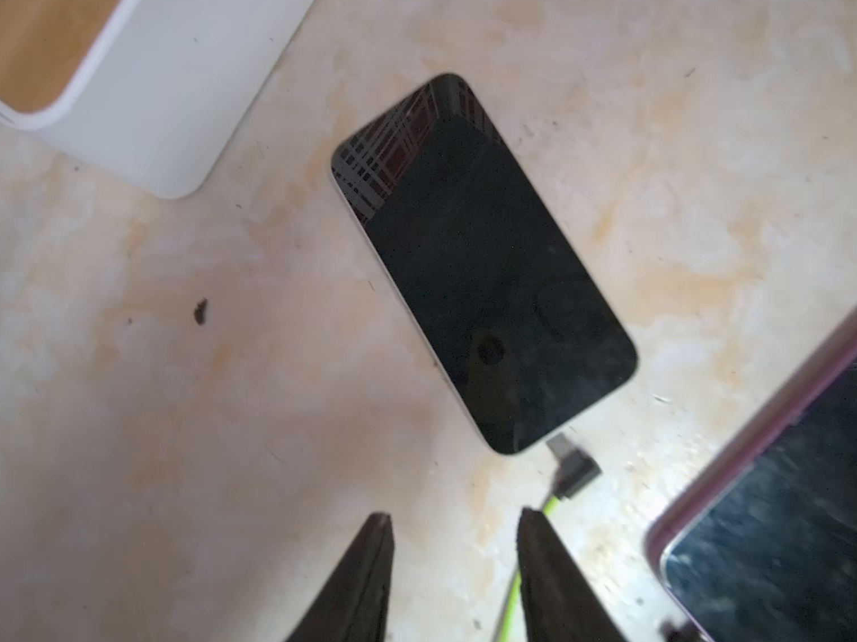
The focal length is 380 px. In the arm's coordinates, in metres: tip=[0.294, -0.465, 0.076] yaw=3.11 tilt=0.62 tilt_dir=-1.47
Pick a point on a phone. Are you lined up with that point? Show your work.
Phone: pixel (528, 339)
Going straight down, the gripper lands at: (467, 471)
Error right in the picture ≈ 0.025 m
Error up in the picture ≈ 0.050 m
Picture right, in the arm's axes = (cos(yaw), sin(yaw)) = (cos(3.11), sin(3.11)) = (-1.000, 0.032)
Picture up, in the arm's axes = (-sin(yaw), cos(yaw)) = (-0.032, -1.000)
Move = error right × picture right + error up × picture up = 0.025 × (-1.000, 0.032) + 0.050 × (-0.032, -1.000) = (-0.027, -0.049) m
New position = tip + move = (0.294, -0.465) + (-0.027, -0.049) = (0.267, -0.514) m
Length of the move = √((-0.027)² + (-0.049)²) = 0.056 m
Lined up (within 0.02 m)? 0.056 ≥ 0.02, so no
